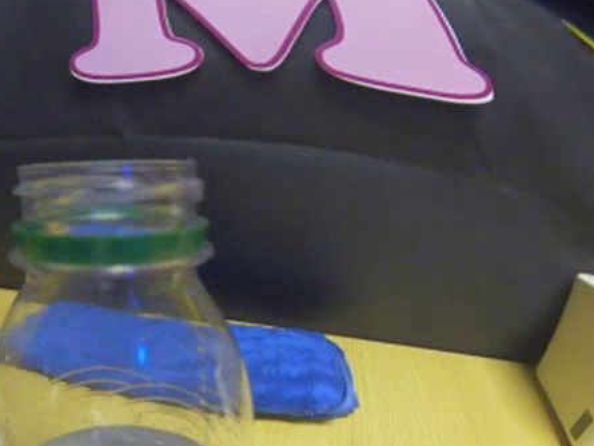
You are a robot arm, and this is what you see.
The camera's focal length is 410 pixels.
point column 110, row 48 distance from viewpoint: 32.2cm
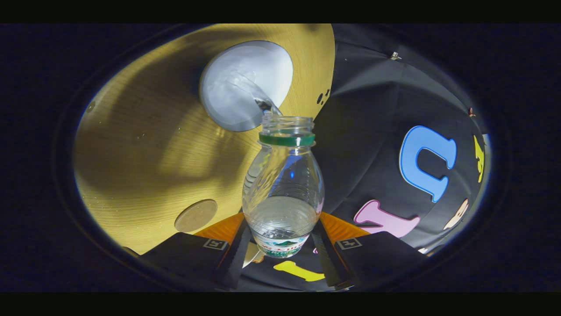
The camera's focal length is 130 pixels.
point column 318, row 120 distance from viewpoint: 49.0cm
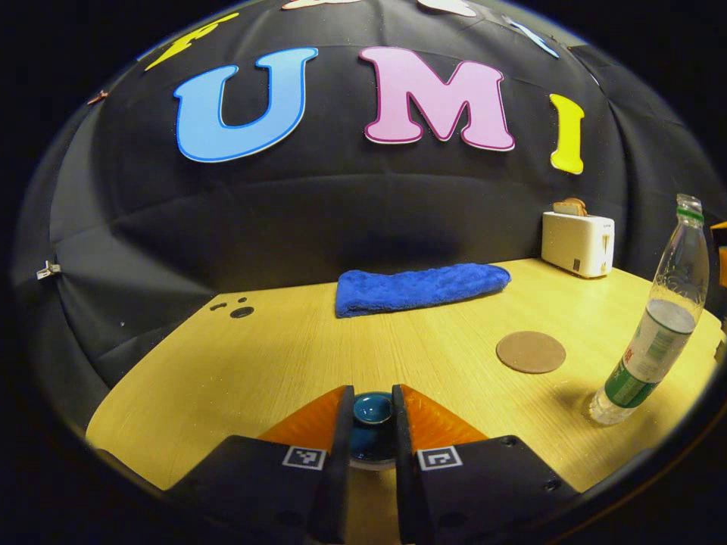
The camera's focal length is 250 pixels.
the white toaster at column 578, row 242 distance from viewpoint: 43.3cm
